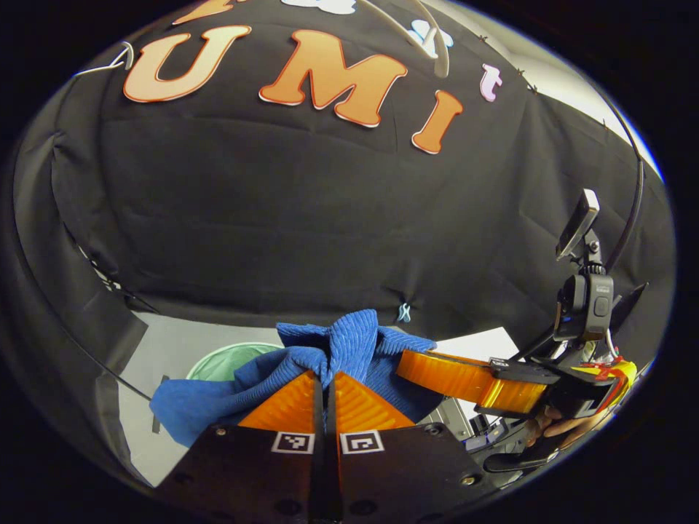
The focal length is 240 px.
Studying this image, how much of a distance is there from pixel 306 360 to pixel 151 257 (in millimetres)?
683

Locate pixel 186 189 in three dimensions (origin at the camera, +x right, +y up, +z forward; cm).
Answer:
(-38.5, 20.2, 43.4)

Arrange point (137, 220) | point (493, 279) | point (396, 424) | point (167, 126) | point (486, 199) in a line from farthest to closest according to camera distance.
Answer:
point (493, 279) → point (486, 199) → point (137, 220) → point (167, 126) → point (396, 424)

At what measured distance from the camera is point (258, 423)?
7.1 cm

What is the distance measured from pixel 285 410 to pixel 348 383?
40mm

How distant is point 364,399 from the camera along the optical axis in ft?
0.32

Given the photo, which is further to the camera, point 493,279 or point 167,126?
point 493,279

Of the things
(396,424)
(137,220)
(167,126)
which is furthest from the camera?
(137,220)

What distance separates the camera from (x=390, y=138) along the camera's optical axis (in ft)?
1.70

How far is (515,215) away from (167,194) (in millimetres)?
1201

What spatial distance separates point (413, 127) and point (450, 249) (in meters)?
0.52

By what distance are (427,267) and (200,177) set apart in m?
0.82

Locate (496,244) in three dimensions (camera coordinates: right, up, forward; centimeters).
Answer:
(64.4, 8.5, 86.7)

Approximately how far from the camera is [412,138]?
526 millimetres

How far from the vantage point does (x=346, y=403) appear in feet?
0.31

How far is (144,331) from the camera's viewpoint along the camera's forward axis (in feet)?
1.87

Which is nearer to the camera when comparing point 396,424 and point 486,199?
point 396,424

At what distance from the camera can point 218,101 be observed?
313 millimetres

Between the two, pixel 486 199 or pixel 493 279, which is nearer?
pixel 486 199

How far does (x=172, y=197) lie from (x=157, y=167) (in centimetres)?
10.4

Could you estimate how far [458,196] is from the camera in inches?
26.63

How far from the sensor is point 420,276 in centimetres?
89.1

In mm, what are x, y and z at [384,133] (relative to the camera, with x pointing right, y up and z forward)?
(98, 370, 506)
